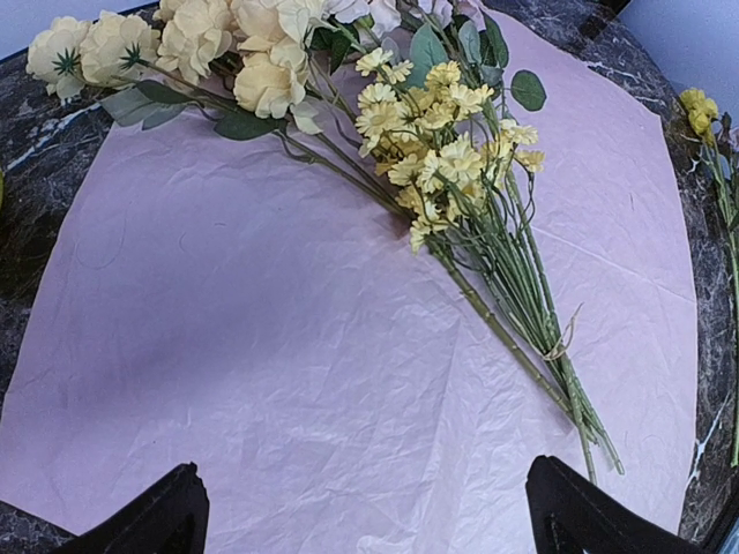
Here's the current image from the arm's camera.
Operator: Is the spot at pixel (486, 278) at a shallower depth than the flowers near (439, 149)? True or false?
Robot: false
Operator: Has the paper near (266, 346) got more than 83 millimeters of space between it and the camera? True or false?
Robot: true
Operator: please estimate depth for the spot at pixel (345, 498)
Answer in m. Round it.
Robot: 0.19 meters
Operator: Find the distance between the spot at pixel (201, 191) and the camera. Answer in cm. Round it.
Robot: 22 centimeters
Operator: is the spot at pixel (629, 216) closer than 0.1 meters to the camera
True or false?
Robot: false
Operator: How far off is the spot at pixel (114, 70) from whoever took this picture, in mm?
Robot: 201 millimeters
